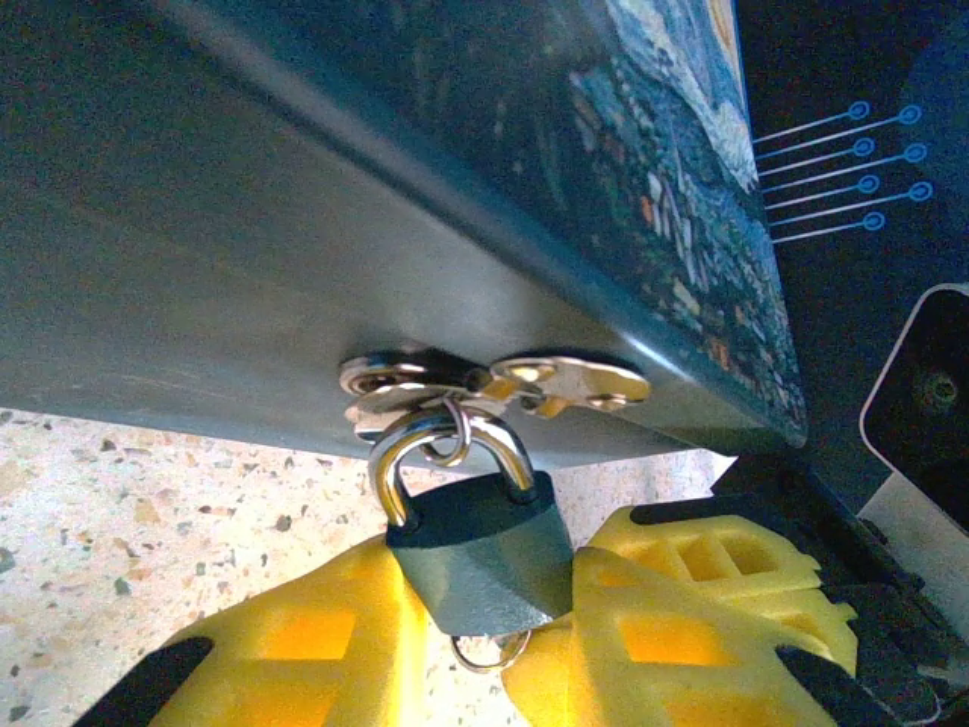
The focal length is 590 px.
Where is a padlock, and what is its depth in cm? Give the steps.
Pixel: (479, 544)
Opposite edges: (389, 546), (552, 495)
Size in pixels = √((552 - 389)² + (546 - 495)²) = 171 px
Physical size ≈ 2.3 cm
Depth = focal length × physical size / size in pixels = 590 × 2.3 / 171 = 7.9 cm
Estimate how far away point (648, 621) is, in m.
0.070
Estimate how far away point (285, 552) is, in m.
0.119
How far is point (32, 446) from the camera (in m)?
0.087
